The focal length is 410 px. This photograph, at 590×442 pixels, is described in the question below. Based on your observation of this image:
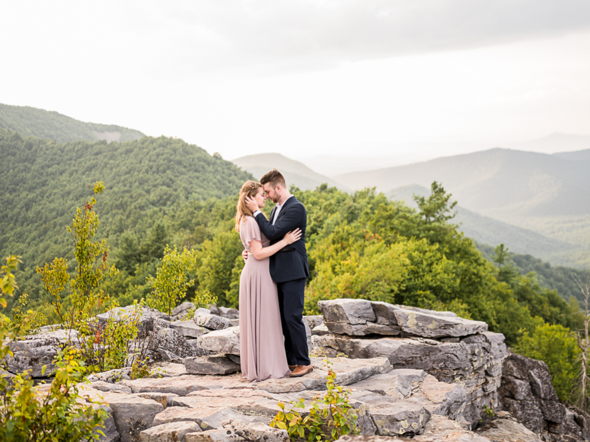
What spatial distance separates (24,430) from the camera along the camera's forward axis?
3675 mm

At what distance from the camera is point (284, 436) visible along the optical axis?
15.6 feet

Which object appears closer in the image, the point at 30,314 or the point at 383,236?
the point at 30,314

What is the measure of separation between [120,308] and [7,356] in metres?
2.89

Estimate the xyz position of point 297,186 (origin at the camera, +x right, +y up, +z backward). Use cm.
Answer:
(43, 596, -7119)

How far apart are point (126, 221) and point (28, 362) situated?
252 feet

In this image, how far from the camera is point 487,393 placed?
13.3 meters

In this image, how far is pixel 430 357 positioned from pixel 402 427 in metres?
6.07

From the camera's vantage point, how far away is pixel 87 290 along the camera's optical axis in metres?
9.17

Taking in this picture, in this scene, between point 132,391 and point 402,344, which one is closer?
point 132,391

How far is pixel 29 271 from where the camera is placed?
54.1 metres

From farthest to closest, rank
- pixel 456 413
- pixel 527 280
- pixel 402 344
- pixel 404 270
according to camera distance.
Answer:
1. pixel 527 280
2. pixel 404 270
3. pixel 402 344
4. pixel 456 413

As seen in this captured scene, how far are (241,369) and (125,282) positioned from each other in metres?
44.6

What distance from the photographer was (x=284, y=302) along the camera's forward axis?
258 inches

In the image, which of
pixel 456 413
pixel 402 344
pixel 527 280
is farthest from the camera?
pixel 527 280

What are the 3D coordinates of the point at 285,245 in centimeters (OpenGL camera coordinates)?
(-15, -38, -638)

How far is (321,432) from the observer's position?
490 cm

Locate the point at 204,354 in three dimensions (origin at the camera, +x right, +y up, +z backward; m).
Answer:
(-2.23, -3.30, -10.07)

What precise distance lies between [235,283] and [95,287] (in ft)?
89.0

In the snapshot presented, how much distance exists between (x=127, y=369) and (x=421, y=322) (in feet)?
25.0

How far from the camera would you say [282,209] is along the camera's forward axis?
662cm

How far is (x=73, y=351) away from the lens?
4.47 metres

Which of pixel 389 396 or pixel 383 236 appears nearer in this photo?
pixel 389 396
